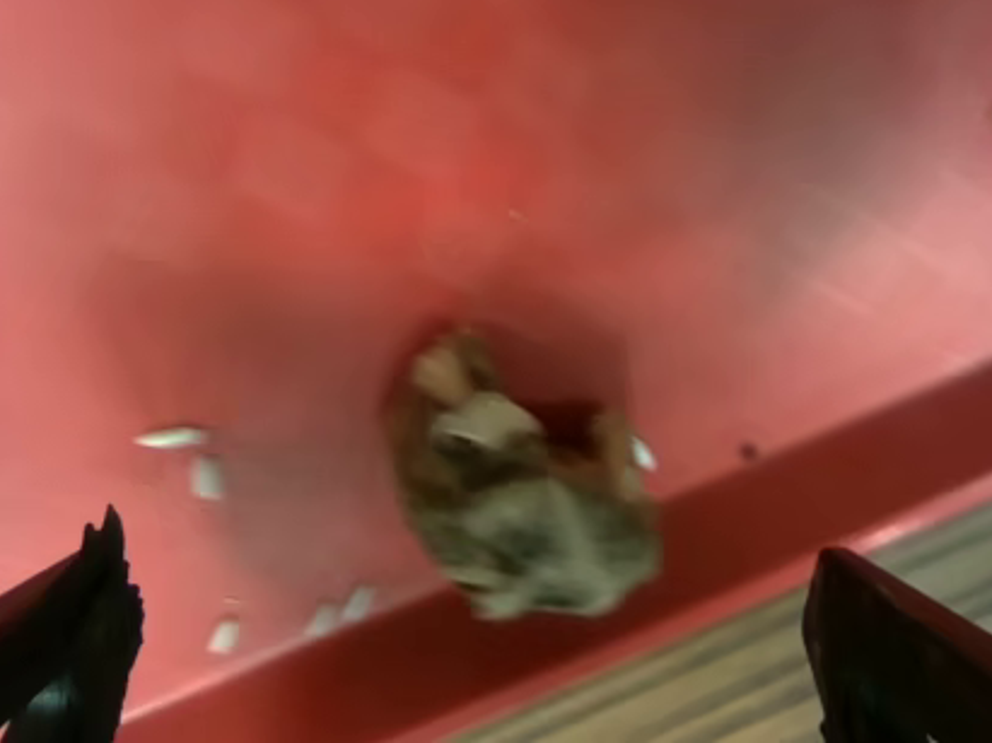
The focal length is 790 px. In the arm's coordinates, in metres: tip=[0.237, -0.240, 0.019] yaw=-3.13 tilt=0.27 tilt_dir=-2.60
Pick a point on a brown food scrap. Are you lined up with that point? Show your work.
Brown food scrap: at (520, 488)
Where the gripper would land: (447, 545)
Offset right in the picture ≈ 0.009 m
Offset up in the picture ≈ 0.008 m
Picture right, in the arm's axes = (cos(yaw), sin(yaw)) = (cos(-3.13), sin(-3.13)) = (-1.000, -0.012)
Picture up, in the arm's axes = (-sin(yaw), cos(yaw)) = (0.012, -1.000)
Move = offset right × picture right + offset up × picture up = 0.009 × (-1.000, -0.012) + 0.008 × (0.012, -1.000) = (-0.009, -0.008) m
Goal = tip + move = (0.237, -0.240) + (-0.009, -0.008) = (0.228, -0.248) m
Length of the move = √((-0.009)² + (-0.008)²) = 0.012 m
Lined up (within 0.02 m)? 0.012 < 0.02, so yes
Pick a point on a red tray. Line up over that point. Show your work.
Red tray: at (182, 141)
Where the gripper would land: (447, 545)
Offset right in the picture ≈ -0.030 m
Offset up in the picture ≈ 0.050 m
Picture right, in the arm's axes = (cos(yaw), sin(yaw)) = (cos(-3.13), sin(-3.13)) = (-1.000, -0.012)
Picture up, in the arm's axes = (-sin(yaw), cos(yaw)) = (0.012, -1.000)
Move = offset right × picture right + offset up × picture up = -0.030 × (-1.000, -0.012) + 0.050 × (0.012, -1.000) = (0.031, -0.050) m
Goal = tip + move = (0.237, -0.240) + (0.031, -0.050) = (0.268, -0.290) m
Length of the move = √(0.031² + (-0.050)²) = 0.059 m
Already lined up (within 0.02 m)? 0.059 ≥ 0.02, so no
